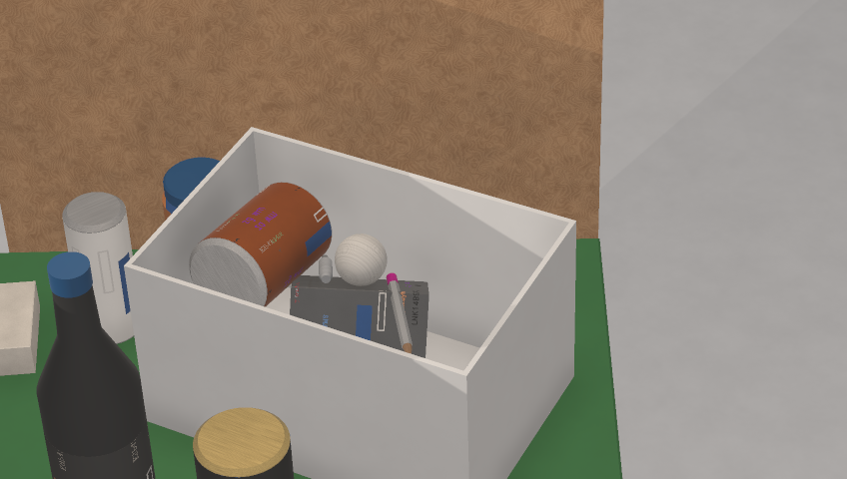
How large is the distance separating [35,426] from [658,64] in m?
1.998

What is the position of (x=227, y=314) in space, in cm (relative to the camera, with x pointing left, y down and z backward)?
(15.2, 5.9, -179.8)

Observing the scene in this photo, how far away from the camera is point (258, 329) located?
70.52 inches

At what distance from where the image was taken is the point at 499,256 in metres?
1.905

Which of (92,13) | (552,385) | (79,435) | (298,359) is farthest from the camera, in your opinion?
(92,13)

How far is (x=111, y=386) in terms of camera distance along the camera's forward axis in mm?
1664

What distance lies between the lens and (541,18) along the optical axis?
2.125 m

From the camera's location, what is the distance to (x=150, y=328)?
1.853 meters

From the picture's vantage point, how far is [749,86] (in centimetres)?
369.2

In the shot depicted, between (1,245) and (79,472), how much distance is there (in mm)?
1789

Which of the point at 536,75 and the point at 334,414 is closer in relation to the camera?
the point at 334,414

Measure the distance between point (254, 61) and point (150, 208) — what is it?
207 mm

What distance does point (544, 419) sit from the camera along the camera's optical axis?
1.915 metres

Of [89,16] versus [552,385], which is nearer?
[552,385]

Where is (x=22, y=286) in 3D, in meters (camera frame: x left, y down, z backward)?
(0.350, 0.041, -2.018)

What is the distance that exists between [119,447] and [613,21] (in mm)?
2278

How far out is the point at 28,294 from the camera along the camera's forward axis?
2.009 meters
